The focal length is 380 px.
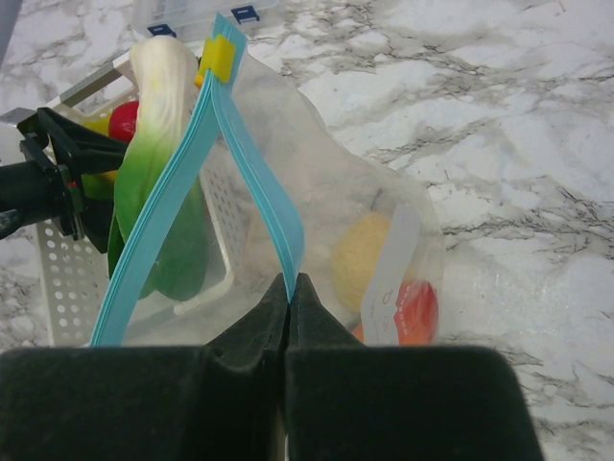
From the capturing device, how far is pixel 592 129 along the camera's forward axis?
336 mm

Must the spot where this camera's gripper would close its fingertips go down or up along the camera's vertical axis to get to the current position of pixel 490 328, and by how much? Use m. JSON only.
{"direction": "down", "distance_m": 0.065}

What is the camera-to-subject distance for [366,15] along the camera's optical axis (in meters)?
0.428

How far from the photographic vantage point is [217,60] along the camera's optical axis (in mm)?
133

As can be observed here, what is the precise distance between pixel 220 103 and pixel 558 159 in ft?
1.086

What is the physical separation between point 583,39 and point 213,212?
1.261 ft

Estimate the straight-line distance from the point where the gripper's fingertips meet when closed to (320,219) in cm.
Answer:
24.4

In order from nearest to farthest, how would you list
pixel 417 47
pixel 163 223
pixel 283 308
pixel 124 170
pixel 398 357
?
pixel 398 357
pixel 283 308
pixel 163 223
pixel 124 170
pixel 417 47

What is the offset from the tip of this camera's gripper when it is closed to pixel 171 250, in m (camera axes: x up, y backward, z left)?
(0.005, -0.166, 0.110)

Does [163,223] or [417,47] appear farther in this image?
[417,47]

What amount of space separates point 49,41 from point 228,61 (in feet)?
2.085

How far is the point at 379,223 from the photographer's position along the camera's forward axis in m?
0.320

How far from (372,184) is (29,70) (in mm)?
583

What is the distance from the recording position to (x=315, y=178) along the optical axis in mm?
407

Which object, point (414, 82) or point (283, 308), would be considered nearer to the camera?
point (283, 308)

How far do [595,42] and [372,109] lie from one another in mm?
213

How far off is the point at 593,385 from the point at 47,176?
495mm

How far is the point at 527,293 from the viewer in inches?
12.86

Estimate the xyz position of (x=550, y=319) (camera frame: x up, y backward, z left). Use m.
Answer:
(-0.074, -0.318, -0.205)

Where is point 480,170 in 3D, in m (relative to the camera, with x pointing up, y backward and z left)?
(0.059, -0.358, -0.163)

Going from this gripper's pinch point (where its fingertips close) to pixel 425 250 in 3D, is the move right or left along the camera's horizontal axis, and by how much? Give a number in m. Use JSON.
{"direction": "right", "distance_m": 0.116}

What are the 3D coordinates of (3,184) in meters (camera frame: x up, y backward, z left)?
(0.040, -0.314, 0.259)

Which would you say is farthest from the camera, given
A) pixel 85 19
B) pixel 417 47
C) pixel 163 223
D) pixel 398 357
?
pixel 85 19

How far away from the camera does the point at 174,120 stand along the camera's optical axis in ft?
1.059

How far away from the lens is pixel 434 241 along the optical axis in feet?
1.172

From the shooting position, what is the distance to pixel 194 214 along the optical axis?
330 mm
